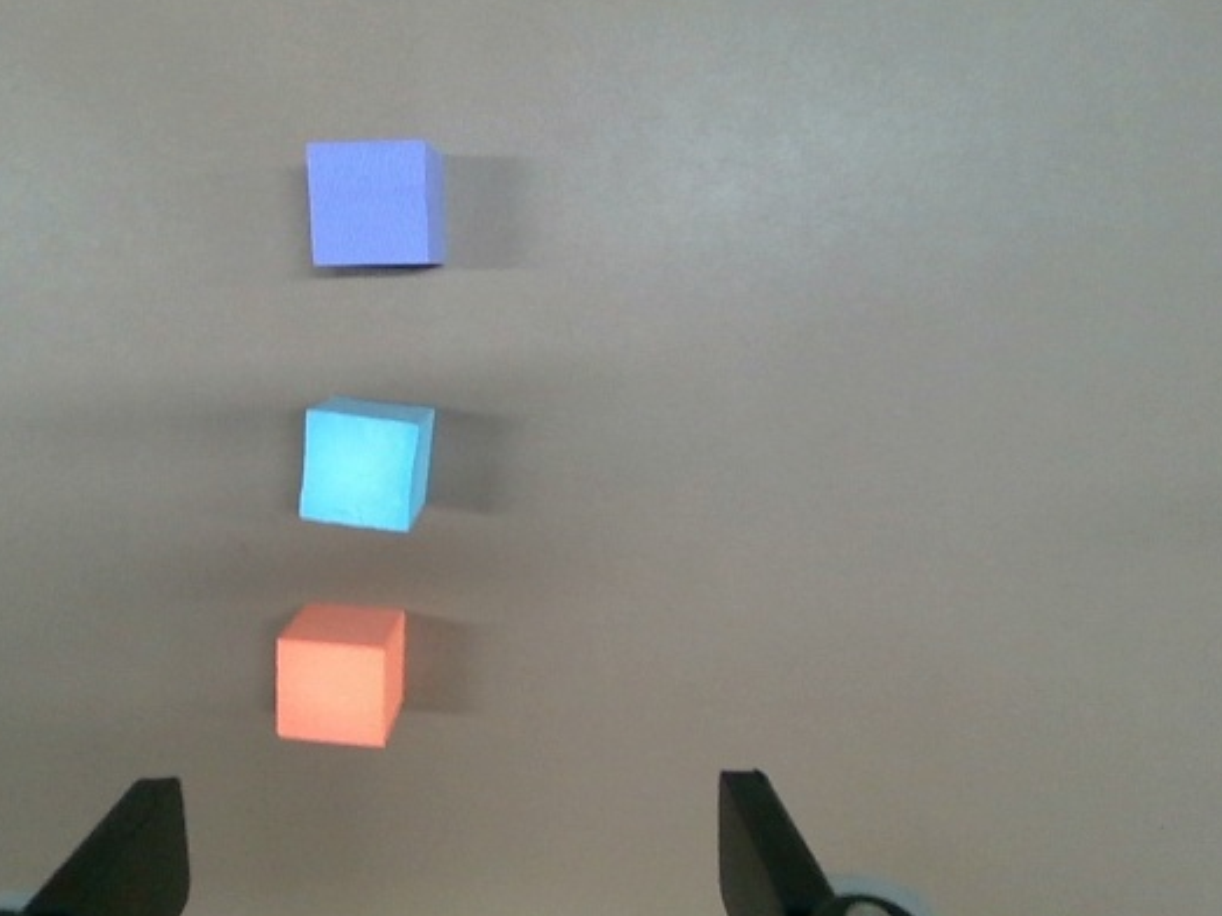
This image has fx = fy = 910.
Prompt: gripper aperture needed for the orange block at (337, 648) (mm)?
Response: 72

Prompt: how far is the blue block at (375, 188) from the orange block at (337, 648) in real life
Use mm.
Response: 250

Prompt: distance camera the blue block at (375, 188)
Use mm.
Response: 450

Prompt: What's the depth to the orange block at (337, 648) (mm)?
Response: 507

